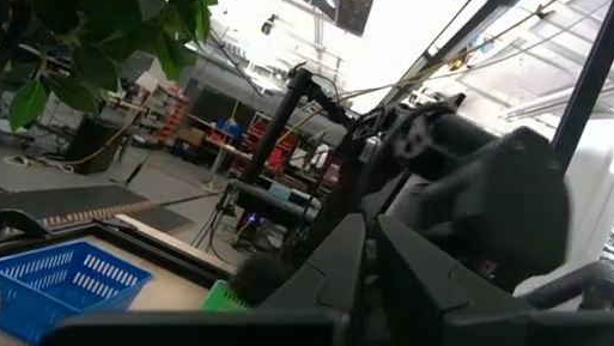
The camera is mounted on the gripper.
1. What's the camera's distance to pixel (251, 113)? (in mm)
roughly 4999 mm
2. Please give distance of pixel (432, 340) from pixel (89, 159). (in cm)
roughly 500 cm
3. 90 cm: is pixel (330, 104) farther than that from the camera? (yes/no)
yes
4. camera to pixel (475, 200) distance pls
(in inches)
roughly 7 in
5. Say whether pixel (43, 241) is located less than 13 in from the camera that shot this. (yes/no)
no
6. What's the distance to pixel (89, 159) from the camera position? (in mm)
roughly 4437 mm
